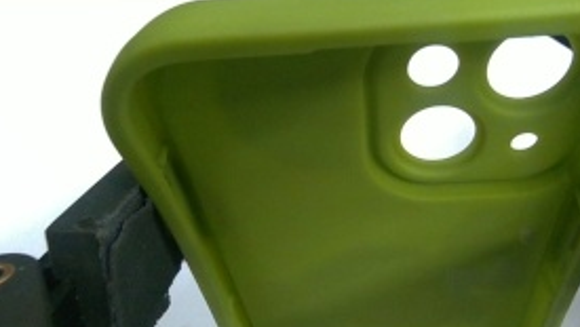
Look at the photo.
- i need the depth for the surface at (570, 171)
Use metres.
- 0.075 m.
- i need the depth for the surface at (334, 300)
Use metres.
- 0.100 m.
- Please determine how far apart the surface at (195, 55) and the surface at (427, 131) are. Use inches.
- 10.1 in.
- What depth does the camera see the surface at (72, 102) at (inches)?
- 10.0 in.
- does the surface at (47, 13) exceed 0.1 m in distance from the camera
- Yes.
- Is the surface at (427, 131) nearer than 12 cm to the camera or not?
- No.
